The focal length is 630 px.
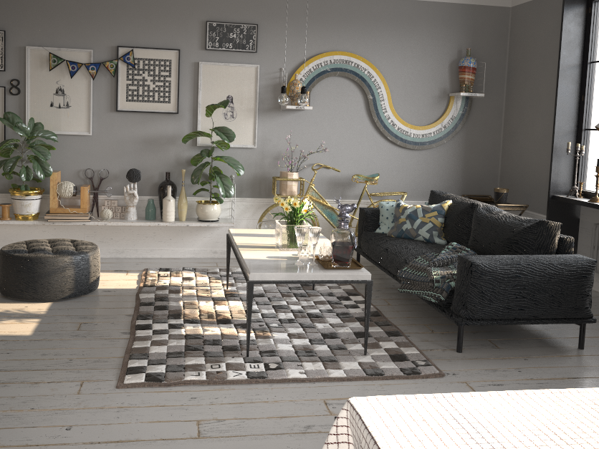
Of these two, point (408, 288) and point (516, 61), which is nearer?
point (408, 288)

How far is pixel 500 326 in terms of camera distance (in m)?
4.51

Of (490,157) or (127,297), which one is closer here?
(127,297)

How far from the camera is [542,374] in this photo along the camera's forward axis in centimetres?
367

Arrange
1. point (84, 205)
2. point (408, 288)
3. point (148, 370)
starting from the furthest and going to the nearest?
point (84, 205) > point (408, 288) > point (148, 370)

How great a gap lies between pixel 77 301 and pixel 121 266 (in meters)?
1.09

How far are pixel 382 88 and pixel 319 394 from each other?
3812mm

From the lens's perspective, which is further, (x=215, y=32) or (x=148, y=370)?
(x=215, y=32)

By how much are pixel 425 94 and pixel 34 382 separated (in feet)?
15.2

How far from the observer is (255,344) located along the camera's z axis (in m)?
3.87

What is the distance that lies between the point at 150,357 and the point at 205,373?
15.3 inches

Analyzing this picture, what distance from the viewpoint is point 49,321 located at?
164 inches

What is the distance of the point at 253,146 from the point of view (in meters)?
6.14

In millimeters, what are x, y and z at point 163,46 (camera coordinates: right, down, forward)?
(-1287, -1680, 5839)

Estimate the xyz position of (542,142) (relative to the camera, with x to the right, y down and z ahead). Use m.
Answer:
(2.26, -0.77, 5.94)

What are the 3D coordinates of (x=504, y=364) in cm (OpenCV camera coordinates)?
(119, 81, 380)

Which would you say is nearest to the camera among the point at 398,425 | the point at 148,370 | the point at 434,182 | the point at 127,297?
the point at 398,425

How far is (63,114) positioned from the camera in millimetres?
5749

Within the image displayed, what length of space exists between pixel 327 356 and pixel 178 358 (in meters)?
0.85

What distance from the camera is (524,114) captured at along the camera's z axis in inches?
245

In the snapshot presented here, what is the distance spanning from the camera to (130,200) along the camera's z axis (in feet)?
19.1

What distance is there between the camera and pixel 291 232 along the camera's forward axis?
13.8 feet

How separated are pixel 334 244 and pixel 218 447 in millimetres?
1432
